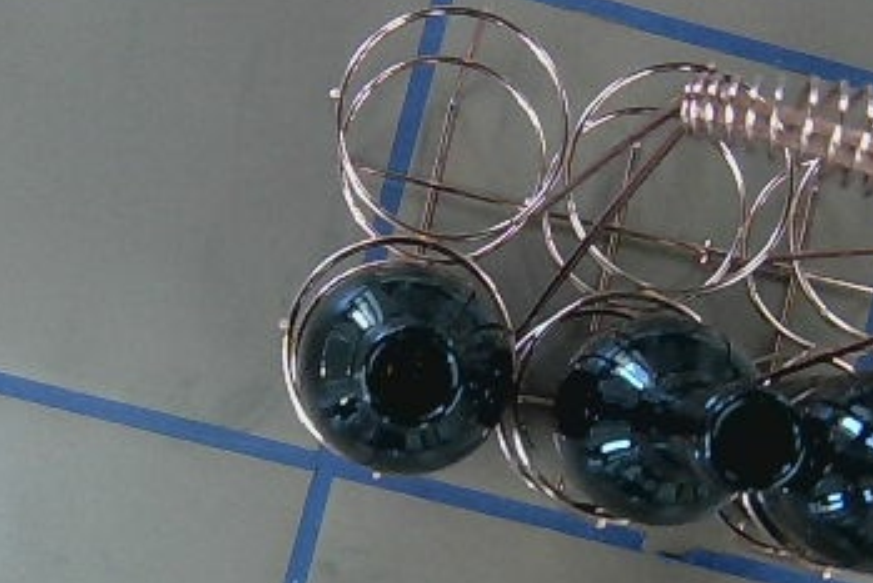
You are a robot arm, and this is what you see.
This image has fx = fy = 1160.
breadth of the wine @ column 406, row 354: 2.8 inches
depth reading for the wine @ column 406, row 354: 11.1 inches
